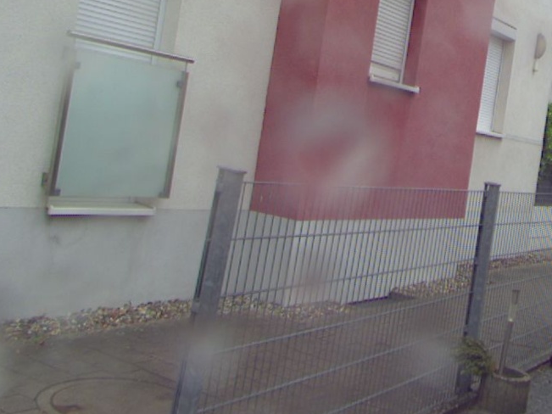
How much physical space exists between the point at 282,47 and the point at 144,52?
133 cm

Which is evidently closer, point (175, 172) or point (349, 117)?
point (175, 172)

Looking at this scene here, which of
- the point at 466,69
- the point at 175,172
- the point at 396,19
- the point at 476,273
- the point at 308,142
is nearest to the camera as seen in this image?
the point at 175,172

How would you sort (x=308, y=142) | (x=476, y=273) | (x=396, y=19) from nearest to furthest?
1. (x=308, y=142)
2. (x=396, y=19)
3. (x=476, y=273)

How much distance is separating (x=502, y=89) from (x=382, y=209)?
13.9 feet

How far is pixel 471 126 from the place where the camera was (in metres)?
9.60

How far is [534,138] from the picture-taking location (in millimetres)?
12553

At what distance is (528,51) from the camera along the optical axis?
11883 millimetres

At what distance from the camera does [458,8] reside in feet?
29.2

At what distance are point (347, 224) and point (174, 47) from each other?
7.59 feet

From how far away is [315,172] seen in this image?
7.33 m

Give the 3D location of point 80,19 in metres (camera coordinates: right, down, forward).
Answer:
(-1.32, -1.24, 6.07)

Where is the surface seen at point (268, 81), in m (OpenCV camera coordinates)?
(-0.06, -1.06, 7.46)

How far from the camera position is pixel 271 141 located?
7451 millimetres

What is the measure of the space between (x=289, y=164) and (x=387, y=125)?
1325mm

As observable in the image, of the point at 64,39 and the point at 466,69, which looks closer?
the point at 64,39

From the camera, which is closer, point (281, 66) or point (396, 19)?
point (281, 66)

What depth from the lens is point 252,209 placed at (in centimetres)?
754

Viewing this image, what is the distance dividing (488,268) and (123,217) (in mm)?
6244

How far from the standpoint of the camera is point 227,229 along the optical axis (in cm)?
740

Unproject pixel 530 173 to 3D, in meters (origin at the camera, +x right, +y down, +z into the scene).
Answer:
(3.93, -0.47, 12.62)

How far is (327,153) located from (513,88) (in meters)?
5.26

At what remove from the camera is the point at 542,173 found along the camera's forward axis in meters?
13.6
